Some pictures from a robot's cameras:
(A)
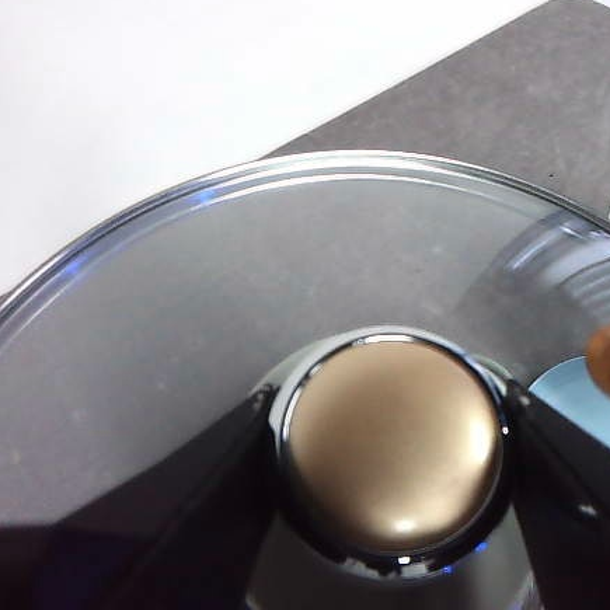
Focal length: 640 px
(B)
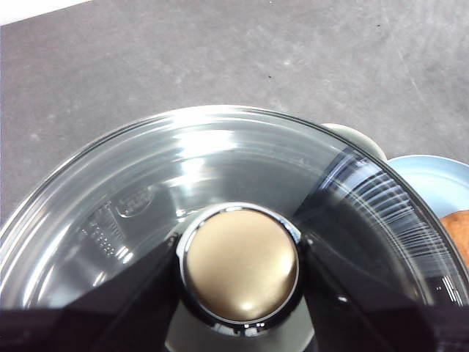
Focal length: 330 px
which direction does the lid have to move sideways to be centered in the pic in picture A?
left
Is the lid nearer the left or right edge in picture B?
left
